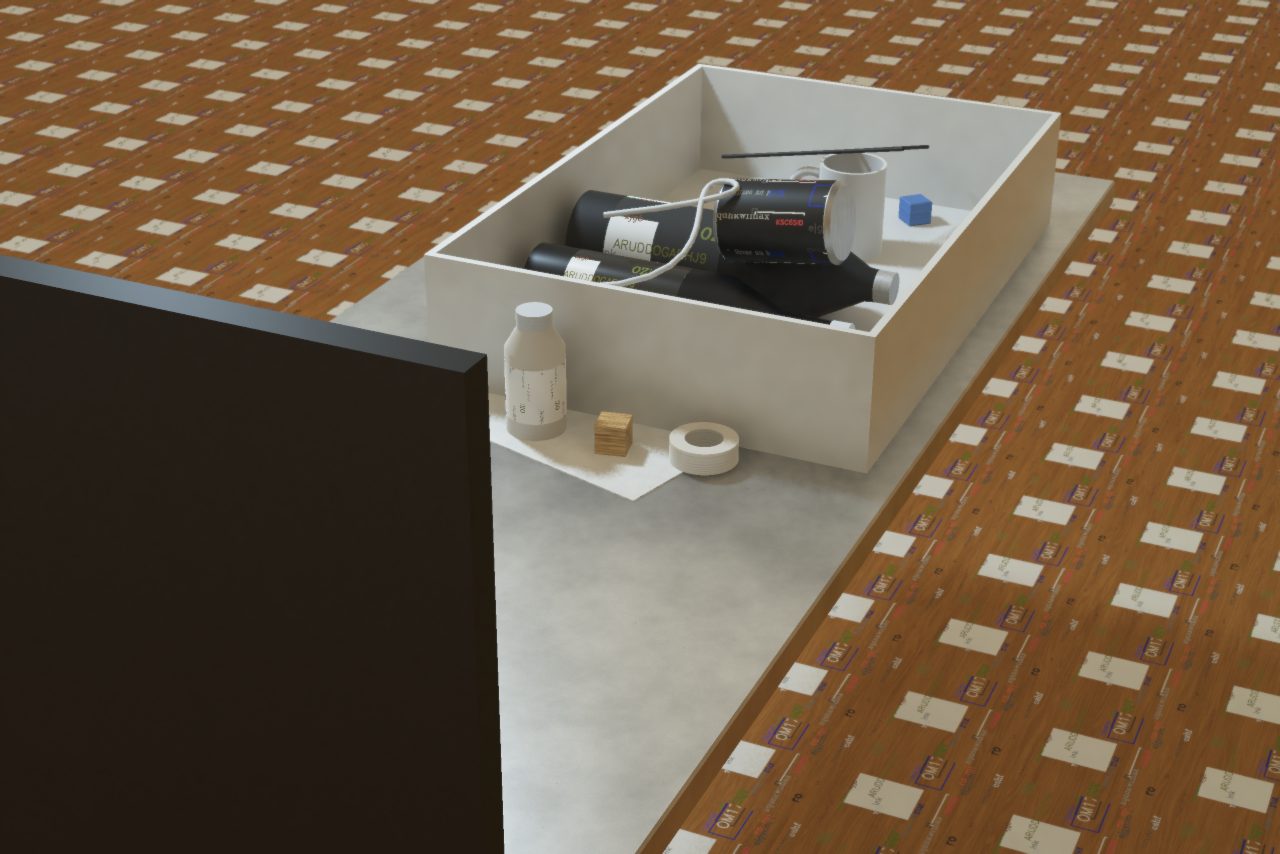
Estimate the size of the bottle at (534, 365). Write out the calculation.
Real size ≈ 11.4 cm
Opposite edges: (533, 302), (536, 440)
Size in the image = sqrt((536 - 533)^2 + (440 - 302)^2) = 138 px
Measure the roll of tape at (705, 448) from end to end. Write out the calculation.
Real size ≈ 5.5 cm
Opposite edges: (669, 448), (738, 448)
Size in the image = 738 - 669 = 69 px
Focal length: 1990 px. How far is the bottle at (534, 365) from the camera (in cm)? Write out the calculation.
Depth = focal length * real size / size in the image = 1990 * 11.4 / 138 = 164.4 cm
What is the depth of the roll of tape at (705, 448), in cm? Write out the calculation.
Depth = focal length * real size / size in the image = 1990 * 5.5 / 69 = 158.6 cm
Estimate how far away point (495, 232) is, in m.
1.784
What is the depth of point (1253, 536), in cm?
306.5
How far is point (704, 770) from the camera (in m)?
1.261
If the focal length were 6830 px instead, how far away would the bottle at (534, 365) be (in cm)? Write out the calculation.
Depth = focal length * real size / size in the image = 6830 * 11.4 / 138 = 564.2 cm
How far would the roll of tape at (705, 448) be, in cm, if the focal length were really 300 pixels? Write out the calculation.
Depth = focal length * real size / size in the image = 300 * 5.5 / 69 = 23.9 cm
